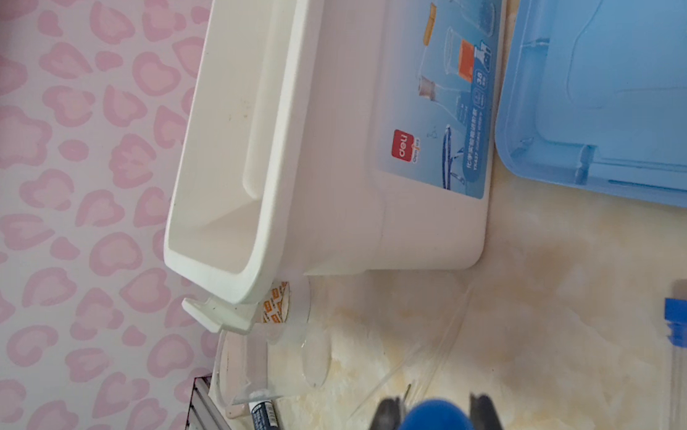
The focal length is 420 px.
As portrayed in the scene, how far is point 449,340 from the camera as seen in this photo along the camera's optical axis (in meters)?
0.32

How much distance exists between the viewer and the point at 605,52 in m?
0.22

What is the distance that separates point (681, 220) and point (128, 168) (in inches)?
32.51

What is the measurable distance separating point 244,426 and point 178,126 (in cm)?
49.9

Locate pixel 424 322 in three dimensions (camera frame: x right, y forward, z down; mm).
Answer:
(69, 344, 83)

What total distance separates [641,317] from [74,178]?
82.8 centimetres

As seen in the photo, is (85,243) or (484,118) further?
(85,243)

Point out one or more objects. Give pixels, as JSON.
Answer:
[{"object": "tape roll", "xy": [281, 307]}]

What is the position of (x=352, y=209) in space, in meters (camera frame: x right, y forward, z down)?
(0.006, 0.222, -0.003)

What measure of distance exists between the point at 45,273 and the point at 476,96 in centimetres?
75.5

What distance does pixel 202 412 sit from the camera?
80.7cm

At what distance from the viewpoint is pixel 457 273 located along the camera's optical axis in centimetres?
31.9

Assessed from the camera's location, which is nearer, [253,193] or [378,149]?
[378,149]

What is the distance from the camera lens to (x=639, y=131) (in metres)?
0.20

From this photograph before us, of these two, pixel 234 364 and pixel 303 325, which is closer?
pixel 303 325

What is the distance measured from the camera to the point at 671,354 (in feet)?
0.59

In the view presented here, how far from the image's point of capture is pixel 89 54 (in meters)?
0.77

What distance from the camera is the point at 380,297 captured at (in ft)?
1.32
